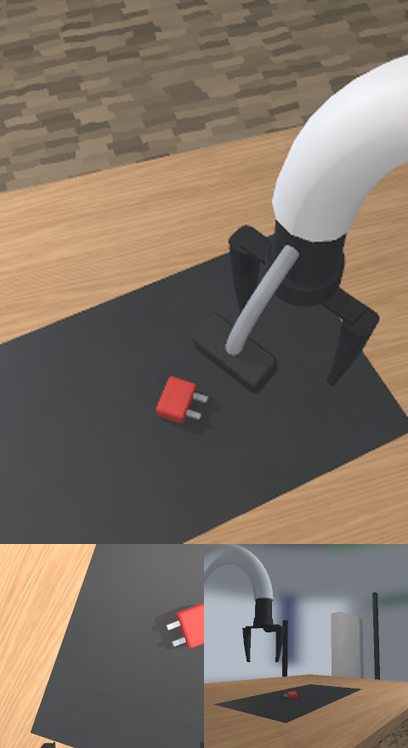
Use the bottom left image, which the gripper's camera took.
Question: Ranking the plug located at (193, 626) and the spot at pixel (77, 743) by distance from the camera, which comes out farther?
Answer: the spot at pixel (77, 743)

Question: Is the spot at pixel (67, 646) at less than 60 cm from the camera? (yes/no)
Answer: yes

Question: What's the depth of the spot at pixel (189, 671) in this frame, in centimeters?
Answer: 26.7 cm

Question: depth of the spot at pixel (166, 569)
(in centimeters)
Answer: 24.2 cm

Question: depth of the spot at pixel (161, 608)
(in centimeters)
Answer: 25.2 cm

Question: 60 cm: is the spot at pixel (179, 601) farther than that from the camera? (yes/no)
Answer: no

